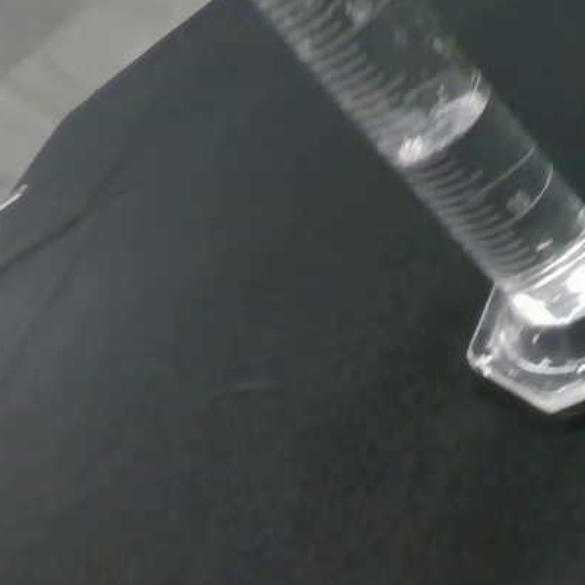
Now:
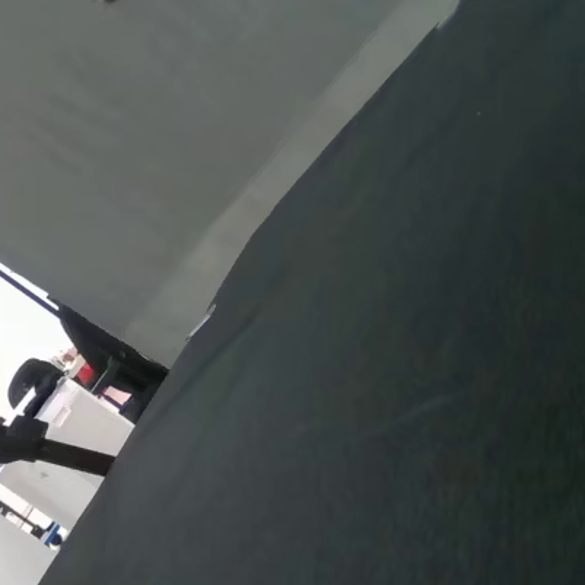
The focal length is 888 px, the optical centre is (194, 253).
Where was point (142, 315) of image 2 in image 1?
out of view
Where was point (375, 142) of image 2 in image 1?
[204, 72]
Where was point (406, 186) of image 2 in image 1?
[236, 145]
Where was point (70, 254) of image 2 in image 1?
out of view
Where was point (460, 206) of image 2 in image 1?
[286, 196]
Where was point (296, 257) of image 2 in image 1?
[122, 171]
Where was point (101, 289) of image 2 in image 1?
out of view
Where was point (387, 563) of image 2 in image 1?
[220, 504]
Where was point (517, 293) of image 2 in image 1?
[330, 307]
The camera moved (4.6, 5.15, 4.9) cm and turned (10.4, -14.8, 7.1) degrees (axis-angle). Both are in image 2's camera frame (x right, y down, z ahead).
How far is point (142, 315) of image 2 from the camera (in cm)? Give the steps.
Same point in image 1: out of view, so can't triangulate
Depth ~ 237.8 cm
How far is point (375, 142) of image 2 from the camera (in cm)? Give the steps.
Same point in image 1: (204, 72)
Lens distortion: small
Corrected for the turn = (204, 72) rotated by (-10.4, 14.8, -7.1) degrees = (424, 218)
Disparity in y = 218 - 142 = 76 px
Pixels from centre = 218 - 253 = -35 px
Depth = (focal length * move down - pixels from centre * move ahead) / disparity = (888 * 5.15 - (-35) * 4.9) / 76 = (4573.2 - (-171.5)) / 76 = 4744.7 / 76 = 62.4 cm
